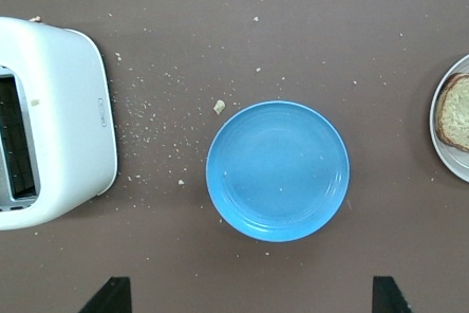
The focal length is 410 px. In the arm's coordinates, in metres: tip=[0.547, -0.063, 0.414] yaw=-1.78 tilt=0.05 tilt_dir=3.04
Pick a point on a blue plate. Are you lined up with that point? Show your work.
Blue plate: pixel (277, 170)
Where the gripper would land: (270, 134)
Offset right in the picture ≈ 0.009 m
Offset up in the picture ≈ -0.052 m
Picture right, in the arm's axes = (cos(yaw), sin(yaw)) = (cos(-1.78), sin(-1.78)) = (-0.208, -0.978)
Picture up, in the arm's axes = (-sin(yaw), cos(yaw)) = (0.978, -0.208)
Move = offset right × picture right + offset up × picture up = 0.009 × (-0.208, -0.978) + (-0.052) × (0.978, -0.208) = (-0.053, 0.002) m
New position = tip + move = (0.547, -0.063) + (-0.053, 0.002) = (0.494, -0.061) m
Distance to move = √((-0.053)² + 0.002²) = 0.053 m
Lined up (within 0.02 m)? 0.053 ≥ 0.02, so no
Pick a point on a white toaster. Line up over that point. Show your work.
White toaster: pixel (35, 75)
Where the gripper would land: (270, 134)
Offset right in the picture ≈ -0.233 m
Offset up in the picture ≈ 0.086 m
Picture right, in the arm's axes = (cos(yaw), sin(yaw)) = (cos(-1.78), sin(-1.78)) = (-0.208, -0.978)
Picture up, in the arm's axes = (-sin(yaw), cos(yaw)) = (0.978, -0.208)
Move = offset right × picture right + offset up × picture up = -0.233 × (-0.208, -0.978) + 0.086 × (0.978, -0.208) = (0.133, 0.210) m
New position = tip + move = (0.547, -0.063) + (0.133, 0.210) = (0.680, 0.147) m
Distance to move = √(0.133² + 0.210²) = 0.249 m
Lined up before the move (within 0.02 m)? 0.249 ≥ 0.02, so no
